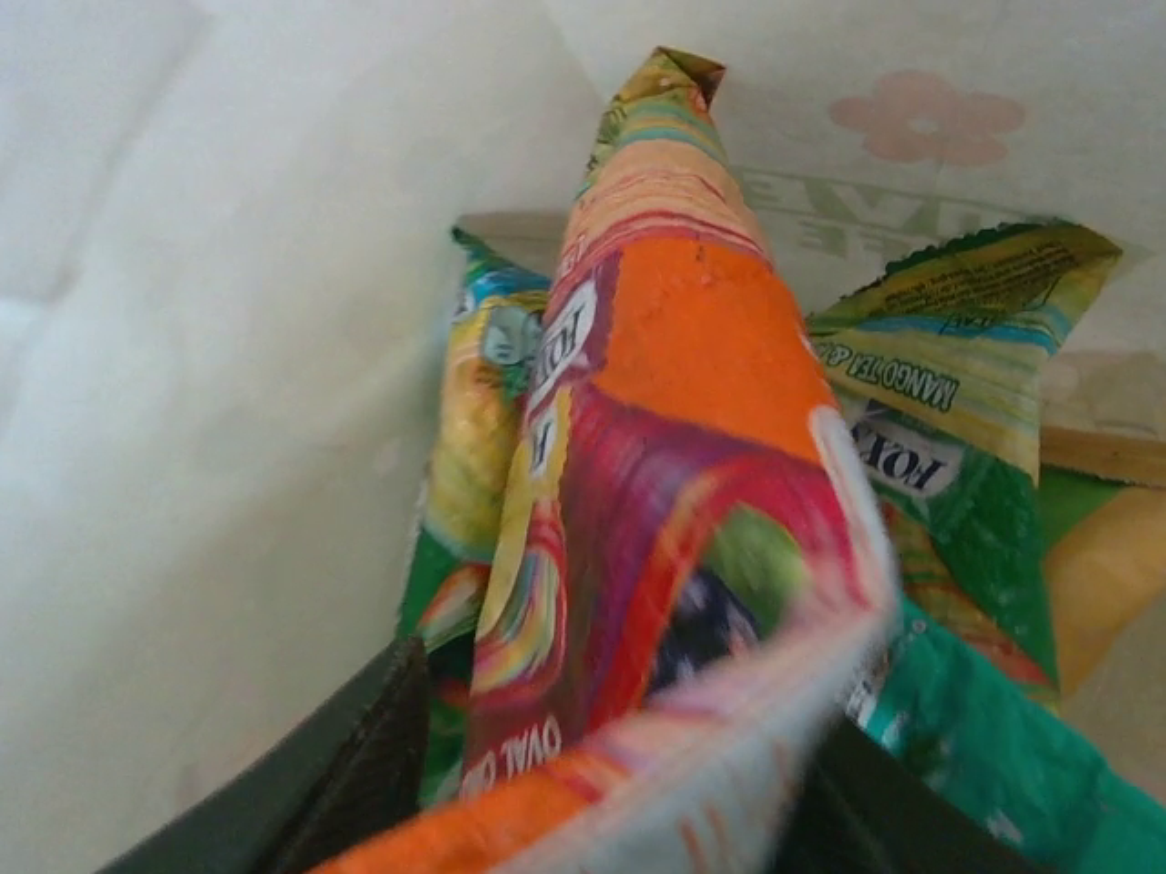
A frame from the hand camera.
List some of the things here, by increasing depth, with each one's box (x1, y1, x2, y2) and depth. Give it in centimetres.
- green yellow snack packet: [809, 222, 1120, 701], 13.0 cm
- green yellow snack packet: [397, 229, 548, 807], 13.6 cm
- green yellow snack packet: [1038, 466, 1166, 697], 13.7 cm

